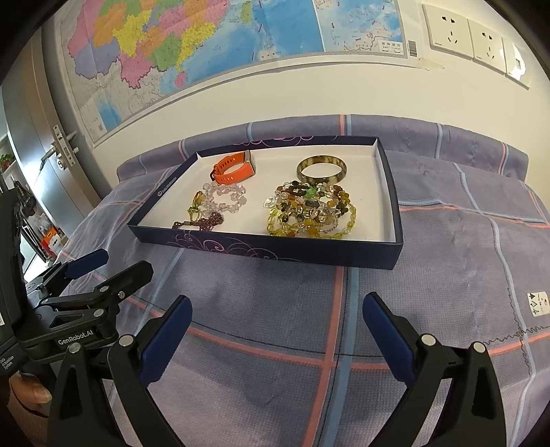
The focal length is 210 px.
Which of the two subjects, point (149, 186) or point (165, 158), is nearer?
point (149, 186)

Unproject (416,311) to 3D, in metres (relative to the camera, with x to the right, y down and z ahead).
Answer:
(0.097, 0.051, 0.116)

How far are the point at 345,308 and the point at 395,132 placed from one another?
290mm

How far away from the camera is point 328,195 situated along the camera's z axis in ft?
0.67

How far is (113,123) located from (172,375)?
0.65m

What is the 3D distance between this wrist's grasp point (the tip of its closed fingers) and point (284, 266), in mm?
43

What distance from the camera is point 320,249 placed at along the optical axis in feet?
0.48

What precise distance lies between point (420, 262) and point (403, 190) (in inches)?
3.80

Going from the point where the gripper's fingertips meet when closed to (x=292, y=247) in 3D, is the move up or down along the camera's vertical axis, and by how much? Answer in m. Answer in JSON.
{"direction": "up", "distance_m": 0.030}

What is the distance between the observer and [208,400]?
104mm

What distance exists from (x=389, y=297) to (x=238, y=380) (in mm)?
118

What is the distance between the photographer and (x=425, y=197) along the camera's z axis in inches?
7.23

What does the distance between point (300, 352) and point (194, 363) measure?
7.7cm

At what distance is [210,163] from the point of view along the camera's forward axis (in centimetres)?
33.2

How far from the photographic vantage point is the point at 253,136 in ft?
1.14

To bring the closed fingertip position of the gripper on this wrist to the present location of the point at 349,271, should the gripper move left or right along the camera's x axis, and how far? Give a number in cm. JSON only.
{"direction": "right", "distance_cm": 5.5}

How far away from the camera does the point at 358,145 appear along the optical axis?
0.25m

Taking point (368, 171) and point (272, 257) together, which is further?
point (368, 171)

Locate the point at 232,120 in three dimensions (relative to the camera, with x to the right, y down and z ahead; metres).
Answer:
(-0.084, -0.225, 0.356)

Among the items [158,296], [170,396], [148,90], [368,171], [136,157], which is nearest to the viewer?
[170,396]

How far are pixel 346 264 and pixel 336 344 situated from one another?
0.06m

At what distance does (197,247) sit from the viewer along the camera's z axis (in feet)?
0.66

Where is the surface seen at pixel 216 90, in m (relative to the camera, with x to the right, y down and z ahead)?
(-0.111, -0.275, 0.314)

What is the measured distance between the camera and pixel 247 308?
150 millimetres

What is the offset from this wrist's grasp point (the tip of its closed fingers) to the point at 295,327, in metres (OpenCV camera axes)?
(0.012, 0.024, 0.004)

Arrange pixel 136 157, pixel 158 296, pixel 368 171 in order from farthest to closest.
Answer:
pixel 136 157 > pixel 368 171 > pixel 158 296

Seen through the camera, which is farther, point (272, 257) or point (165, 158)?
point (165, 158)
